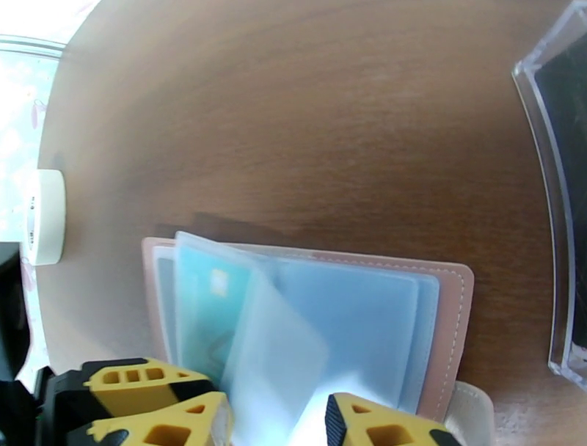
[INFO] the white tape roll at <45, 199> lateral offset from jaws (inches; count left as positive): +10.3
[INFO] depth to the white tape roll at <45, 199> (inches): 9.7
